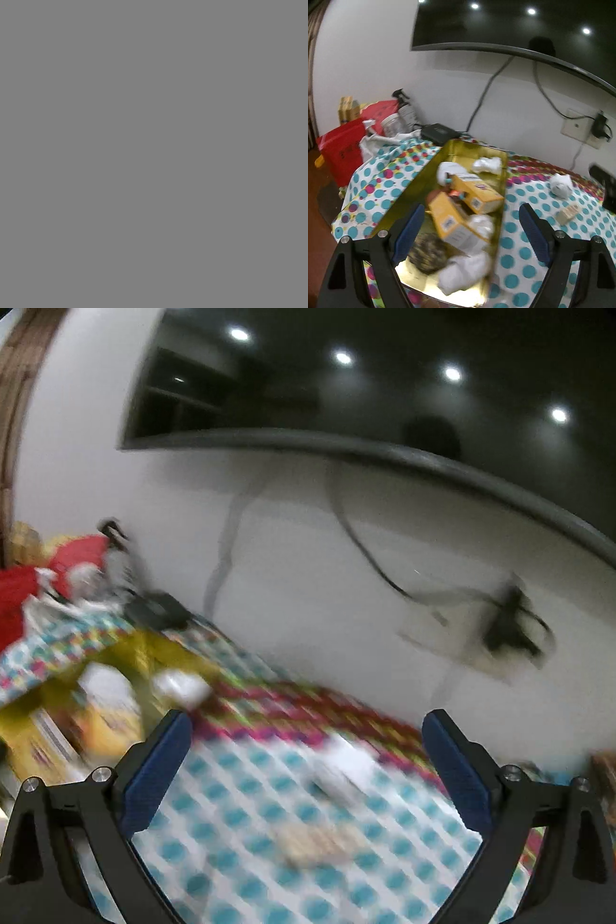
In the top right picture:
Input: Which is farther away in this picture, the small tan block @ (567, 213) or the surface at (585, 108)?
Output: surface at (585, 108)
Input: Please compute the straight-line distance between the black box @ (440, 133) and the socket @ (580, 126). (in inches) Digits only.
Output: 18.2
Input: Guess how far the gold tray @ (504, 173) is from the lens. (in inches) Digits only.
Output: 11.6
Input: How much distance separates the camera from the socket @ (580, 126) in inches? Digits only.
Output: 13.3
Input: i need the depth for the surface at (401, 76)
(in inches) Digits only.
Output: 20.1
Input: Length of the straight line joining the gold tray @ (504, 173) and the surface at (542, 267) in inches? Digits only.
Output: 8.0
